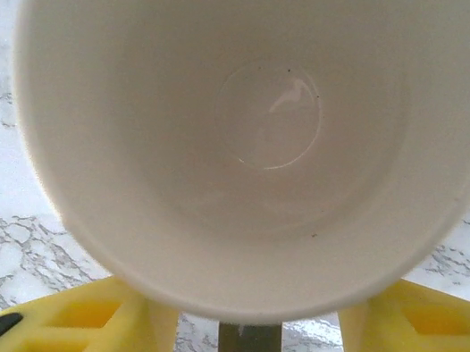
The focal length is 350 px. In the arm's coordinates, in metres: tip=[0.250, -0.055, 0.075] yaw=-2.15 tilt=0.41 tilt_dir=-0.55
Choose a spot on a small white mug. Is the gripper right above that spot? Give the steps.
Small white mug: pixel (258, 137)
Going straight down, the gripper lands at: (262, 222)
Offset right in the image ≈ -0.001 m
Offset up in the image ≈ 0.039 m
Image right, in the arm's axes = (cos(yaw), sin(yaw)) = (cos(-2.15), sin(-2.15)) = (-0.547, -0.837)
Image up, in the arm's axes = (-sin(yaw), cos(yaw)) = (0.837, -0.547)
Move = offset right × image right + offset up × image up = -0.001 × (-0.547, -0.837) + 0.039 × (0.837, -0.547) = (0.033, -0.020) m
Goal = tip + move = (0.250, -0.055) + (0.033, -0.020) = (0.283, -0.075) m
Distance to move = √(0.033² + (-0.020)²) = 0.039 m
Lined up (within 0.02 m)? 0.039 ≥ 0.02, so no
